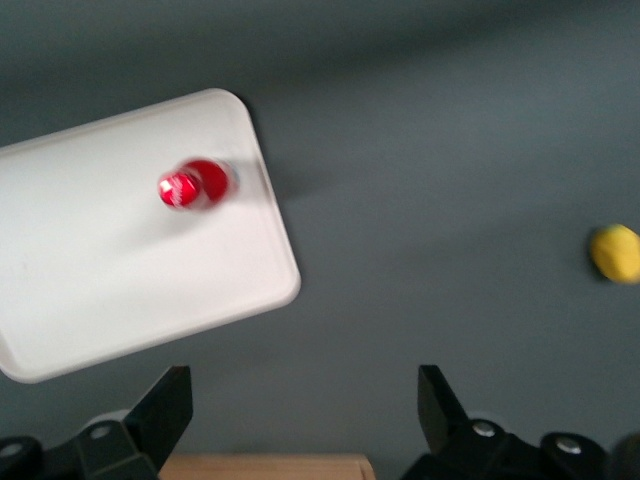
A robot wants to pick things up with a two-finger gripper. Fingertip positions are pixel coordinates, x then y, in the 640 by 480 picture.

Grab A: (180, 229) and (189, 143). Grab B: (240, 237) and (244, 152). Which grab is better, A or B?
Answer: A

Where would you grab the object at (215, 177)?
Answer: [[173, 227], [211, 152]]

